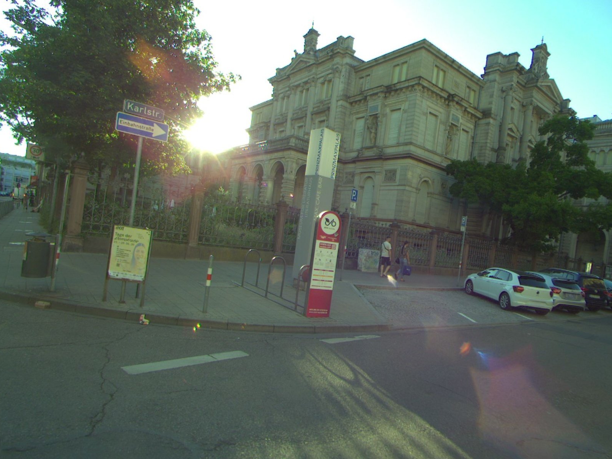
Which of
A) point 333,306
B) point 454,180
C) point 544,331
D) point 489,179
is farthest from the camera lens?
point 454,180

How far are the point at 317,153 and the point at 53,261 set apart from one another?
6441 mm

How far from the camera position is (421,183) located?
29069 mm

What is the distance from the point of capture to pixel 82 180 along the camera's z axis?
11.1 m

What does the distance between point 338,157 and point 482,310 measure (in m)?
7.28

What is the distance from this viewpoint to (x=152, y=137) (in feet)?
21.4

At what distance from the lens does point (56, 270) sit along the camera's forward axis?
666cm

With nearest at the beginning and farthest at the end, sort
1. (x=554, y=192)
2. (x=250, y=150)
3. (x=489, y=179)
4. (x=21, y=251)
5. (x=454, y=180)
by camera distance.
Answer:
(x=21, y=251)
(x=554, y=192)
(x=489, y=179)
(x=454, y=180)
(x=250, y=150)

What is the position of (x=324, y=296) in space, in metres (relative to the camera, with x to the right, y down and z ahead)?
(0.39, 1.28, 7.46)

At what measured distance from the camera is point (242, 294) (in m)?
8.98

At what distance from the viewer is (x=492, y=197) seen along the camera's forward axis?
28.1 meters

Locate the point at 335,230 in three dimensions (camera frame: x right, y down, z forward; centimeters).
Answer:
(60, 1, 751)

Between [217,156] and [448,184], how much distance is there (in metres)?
39.0

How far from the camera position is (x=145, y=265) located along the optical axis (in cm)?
651

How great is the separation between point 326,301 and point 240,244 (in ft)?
24.4

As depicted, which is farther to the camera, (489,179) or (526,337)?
(489,179)

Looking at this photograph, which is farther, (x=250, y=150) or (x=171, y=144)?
(x=250, y=150)

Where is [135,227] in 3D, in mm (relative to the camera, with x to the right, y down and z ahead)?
(-5306, -64, 12170)

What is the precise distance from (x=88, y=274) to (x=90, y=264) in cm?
147

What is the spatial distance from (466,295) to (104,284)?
1384 centimetres

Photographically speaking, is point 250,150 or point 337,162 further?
point 250,150

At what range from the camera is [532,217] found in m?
23.1

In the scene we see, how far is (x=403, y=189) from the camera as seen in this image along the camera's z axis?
93.3 ft
